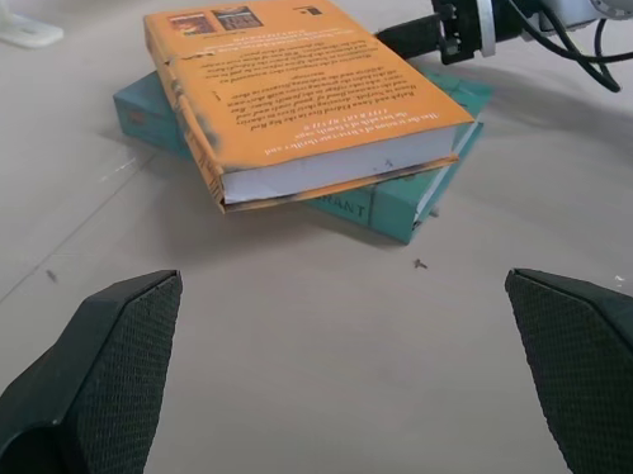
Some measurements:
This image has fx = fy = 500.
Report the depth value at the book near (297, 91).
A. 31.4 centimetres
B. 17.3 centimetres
A.
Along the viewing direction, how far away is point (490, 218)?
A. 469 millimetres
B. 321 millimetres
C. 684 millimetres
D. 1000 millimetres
B.
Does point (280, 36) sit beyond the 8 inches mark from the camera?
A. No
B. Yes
B.
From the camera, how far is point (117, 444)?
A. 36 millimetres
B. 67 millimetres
B.
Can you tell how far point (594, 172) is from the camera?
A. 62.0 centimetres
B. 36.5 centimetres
B.
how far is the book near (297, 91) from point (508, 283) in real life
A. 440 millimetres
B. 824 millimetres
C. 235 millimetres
C.
